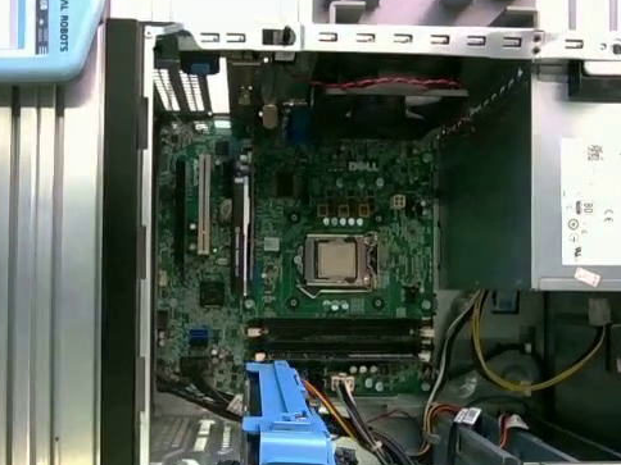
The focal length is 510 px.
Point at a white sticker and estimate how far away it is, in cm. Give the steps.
Pixel: (594, 165)
Edges: (595, 140), (595, 264)
Span in pixels = 264 - 140 = 124 px
Physical span ≈ 7.7 cm
Depth = focal length · physical span / span in pixels = 510 · 7.7 / 124 = 31.7 cm
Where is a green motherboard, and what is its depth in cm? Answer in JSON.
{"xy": [289, 242], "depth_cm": 44.7}
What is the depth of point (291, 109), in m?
0.421
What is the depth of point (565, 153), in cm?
31.0
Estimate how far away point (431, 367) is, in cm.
44.4
